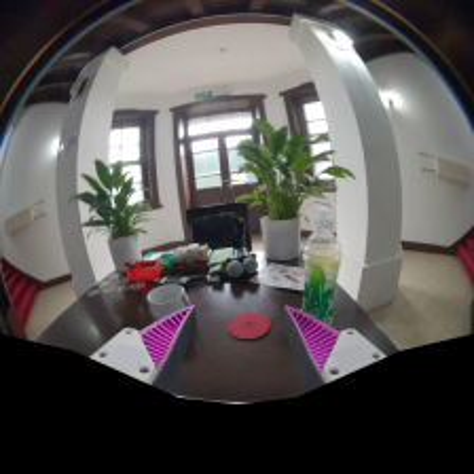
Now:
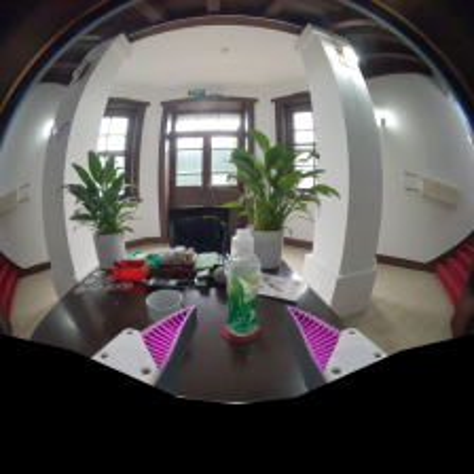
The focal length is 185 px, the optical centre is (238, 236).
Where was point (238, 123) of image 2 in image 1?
[250, 121]
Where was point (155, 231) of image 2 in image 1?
[179, 235]
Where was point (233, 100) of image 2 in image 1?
[242, 98]
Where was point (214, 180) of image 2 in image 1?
[234, 180]
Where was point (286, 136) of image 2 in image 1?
[300, 128]
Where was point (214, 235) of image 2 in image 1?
[233, 232]
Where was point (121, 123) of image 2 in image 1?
[133, 133]
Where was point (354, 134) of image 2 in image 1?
[362, 115]
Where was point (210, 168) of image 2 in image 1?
[228, 168]
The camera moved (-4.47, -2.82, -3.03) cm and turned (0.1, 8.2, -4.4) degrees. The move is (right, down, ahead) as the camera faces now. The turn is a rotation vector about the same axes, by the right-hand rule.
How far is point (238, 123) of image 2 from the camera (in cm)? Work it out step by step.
In image 1: (250, 121)
Lens distortion: too large to triangulate
Estimated depth ≈ 335.6 cm
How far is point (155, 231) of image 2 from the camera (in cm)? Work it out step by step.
In image 1: (179, 235)
Lens distortion: too large to triangulate
Estimated depth ≈ 347.0 cm
